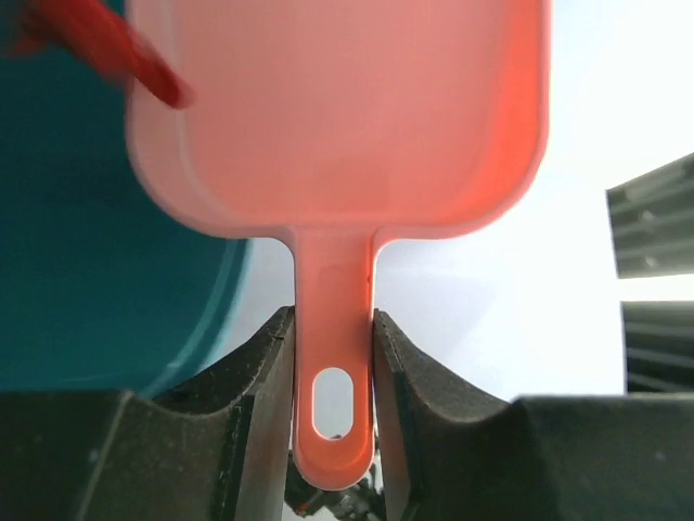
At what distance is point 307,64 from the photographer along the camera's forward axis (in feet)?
0.497

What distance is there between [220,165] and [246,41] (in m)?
0.045

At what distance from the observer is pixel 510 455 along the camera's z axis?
0.114ft

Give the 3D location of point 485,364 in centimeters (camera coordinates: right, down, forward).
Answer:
(33.6, 23.0, 97.5)

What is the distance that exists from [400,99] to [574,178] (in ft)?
3.179

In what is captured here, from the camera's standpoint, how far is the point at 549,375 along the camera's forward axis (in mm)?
998

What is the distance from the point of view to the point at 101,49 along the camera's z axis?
12.8cm

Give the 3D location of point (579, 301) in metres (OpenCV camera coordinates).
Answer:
(0.573, 0.088, 1.004)

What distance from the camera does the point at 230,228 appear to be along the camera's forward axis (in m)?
0.137

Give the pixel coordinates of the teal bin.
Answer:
[87,240]

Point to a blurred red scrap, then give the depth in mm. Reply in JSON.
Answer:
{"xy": [114, 49], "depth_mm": 128}

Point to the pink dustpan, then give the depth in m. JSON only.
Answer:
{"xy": [347, 109], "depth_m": 0.152}

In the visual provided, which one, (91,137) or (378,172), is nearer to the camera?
(378,172)

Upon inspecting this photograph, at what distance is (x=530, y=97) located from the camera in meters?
0.140

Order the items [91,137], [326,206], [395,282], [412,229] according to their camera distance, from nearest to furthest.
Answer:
[412,229] → [326,206] → [91,137] → [395,282]

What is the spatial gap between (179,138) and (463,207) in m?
0.103

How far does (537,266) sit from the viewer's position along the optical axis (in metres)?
0.985

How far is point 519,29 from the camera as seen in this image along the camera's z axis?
0.467 feet

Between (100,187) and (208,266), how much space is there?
0.231 ft
